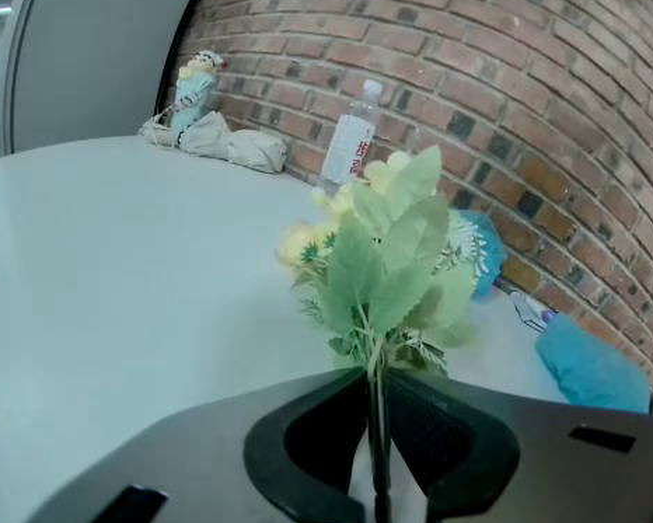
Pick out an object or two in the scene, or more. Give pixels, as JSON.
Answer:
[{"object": "flowers", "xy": [383, 255]}]

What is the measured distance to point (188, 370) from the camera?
0.315 feet

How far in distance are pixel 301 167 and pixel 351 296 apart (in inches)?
15.94

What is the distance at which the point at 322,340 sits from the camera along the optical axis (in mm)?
138

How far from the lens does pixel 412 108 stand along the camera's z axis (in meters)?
0.303

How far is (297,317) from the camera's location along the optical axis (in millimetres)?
148

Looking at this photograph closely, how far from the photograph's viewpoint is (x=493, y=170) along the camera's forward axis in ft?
0.888

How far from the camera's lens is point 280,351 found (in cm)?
12.2

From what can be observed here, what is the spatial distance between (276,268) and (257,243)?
41 mm

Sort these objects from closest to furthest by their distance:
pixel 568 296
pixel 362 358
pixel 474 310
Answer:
pixel 362 358
pixel 474 310
pixel 568 296

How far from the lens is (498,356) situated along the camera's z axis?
15.8cm

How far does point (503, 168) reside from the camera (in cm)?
26.1

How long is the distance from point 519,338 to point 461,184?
26.9cm

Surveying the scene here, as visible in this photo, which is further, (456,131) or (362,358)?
(456,131)

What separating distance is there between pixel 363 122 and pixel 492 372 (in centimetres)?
37.7

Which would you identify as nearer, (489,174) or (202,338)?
(202,338)

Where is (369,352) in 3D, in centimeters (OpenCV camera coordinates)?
(2.1, 4.8, 10.4)

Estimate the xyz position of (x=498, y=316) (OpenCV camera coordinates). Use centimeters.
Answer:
(23.7, 7.8, 22.7)
